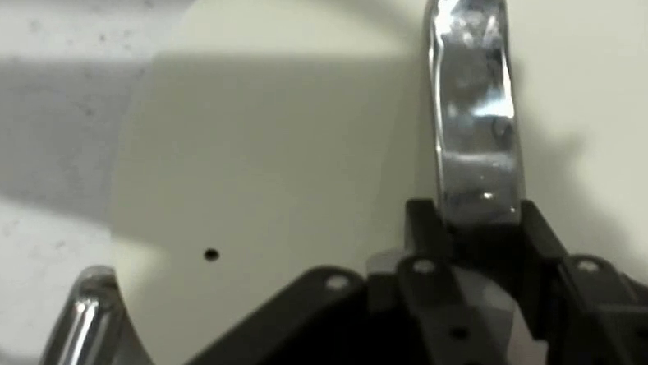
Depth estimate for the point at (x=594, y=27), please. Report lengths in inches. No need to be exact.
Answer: 7 in
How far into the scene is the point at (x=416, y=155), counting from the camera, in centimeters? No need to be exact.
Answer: 17 cm
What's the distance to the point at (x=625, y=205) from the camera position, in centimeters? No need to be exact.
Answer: 18 cm
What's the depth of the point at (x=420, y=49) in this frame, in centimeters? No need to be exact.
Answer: 16 cm
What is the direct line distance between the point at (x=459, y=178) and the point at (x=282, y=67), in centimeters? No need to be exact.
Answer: 6 cm
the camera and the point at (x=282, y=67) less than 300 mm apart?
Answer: yes
